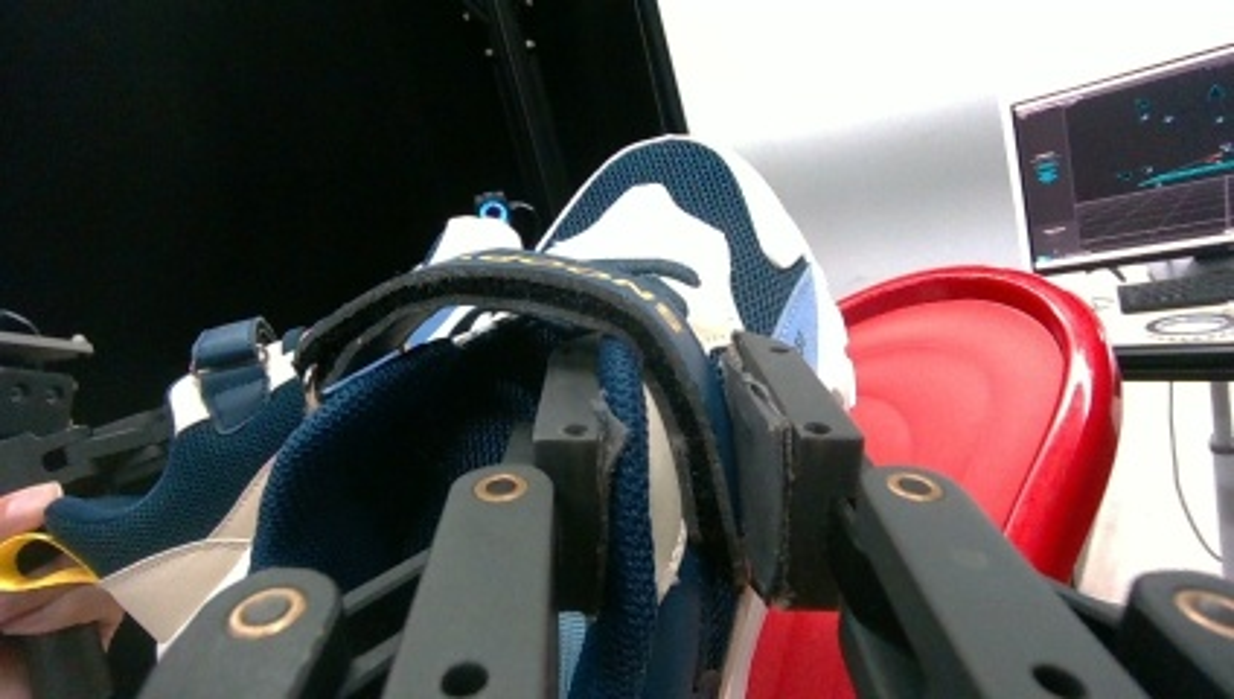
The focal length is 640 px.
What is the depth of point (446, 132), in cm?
134.9
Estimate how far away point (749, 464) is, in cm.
9.1
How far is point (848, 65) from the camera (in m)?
1.427
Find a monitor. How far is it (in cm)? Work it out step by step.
Pixel: (1124, 138)
Edges: (1120, 77), (1140, 259)
Apparent size = √((1140 - 1120)² + (259 - 77)²) = 183 px
True size ≈ 35.0 cm
Depth = focal length × true size / apparent size = 640 × 35.0 / 183 = 122.4 cm
